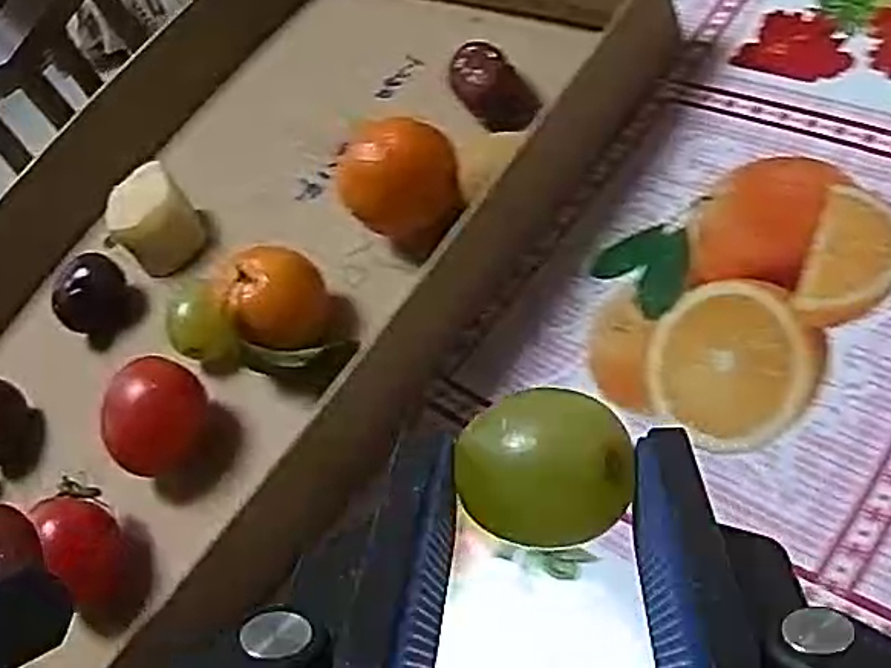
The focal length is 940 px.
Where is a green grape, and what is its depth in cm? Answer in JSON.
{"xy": [547, 469], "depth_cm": 12.0}
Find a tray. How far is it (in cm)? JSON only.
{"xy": [636, 17], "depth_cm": 28.2}
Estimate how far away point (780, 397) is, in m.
0.21
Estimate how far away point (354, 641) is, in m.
0.08
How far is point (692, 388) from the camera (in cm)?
22.6
